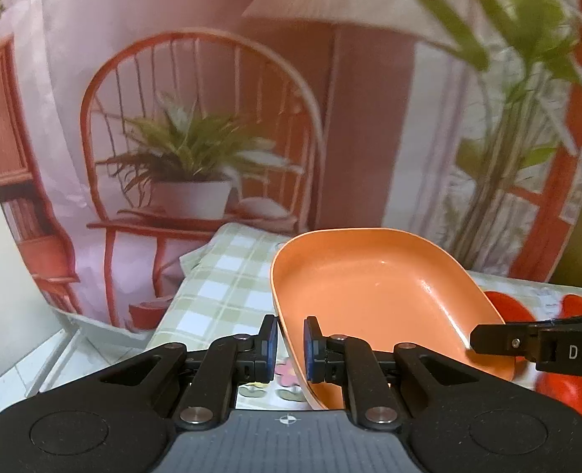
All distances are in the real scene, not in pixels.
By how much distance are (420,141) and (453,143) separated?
53 millimetres

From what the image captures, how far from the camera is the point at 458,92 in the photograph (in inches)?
14.18

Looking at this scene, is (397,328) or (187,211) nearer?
(397,328)

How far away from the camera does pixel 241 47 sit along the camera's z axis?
354 millimetres

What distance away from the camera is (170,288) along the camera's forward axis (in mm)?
576

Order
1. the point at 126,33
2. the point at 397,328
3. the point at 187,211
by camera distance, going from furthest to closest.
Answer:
the point at 187,211 > the point at 126,33 > the point at 397,328

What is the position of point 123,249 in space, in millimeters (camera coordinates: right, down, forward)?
(-351, 24, 593)

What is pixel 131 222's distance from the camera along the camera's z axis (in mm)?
564

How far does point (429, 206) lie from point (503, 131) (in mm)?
181

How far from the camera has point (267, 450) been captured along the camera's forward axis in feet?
0.16

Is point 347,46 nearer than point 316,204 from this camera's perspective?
Yes

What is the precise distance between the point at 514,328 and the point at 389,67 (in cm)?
35.0

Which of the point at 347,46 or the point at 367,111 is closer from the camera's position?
the point at 347,46

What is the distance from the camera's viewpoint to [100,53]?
34.7cm

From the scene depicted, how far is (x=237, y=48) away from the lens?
0.35 m

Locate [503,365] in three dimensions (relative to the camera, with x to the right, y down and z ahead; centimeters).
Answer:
(13.5, 7.9, 15.2)

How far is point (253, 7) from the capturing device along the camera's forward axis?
0.32m

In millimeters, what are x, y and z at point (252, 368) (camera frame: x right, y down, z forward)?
(-12, 43, 95)

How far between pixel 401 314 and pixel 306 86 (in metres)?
0.32

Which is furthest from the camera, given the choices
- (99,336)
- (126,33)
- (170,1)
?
(99,336)

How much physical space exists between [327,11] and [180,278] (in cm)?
50.8

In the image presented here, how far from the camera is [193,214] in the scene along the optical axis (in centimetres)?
55.2

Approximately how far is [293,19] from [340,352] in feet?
1.27
